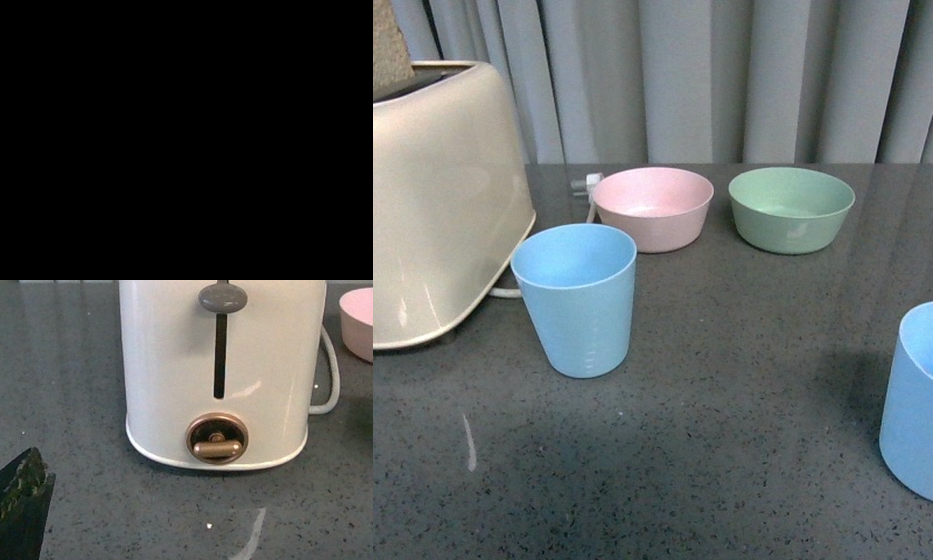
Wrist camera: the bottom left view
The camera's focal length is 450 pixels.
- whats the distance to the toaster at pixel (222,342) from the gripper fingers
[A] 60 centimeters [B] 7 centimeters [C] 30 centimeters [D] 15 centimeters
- [D]
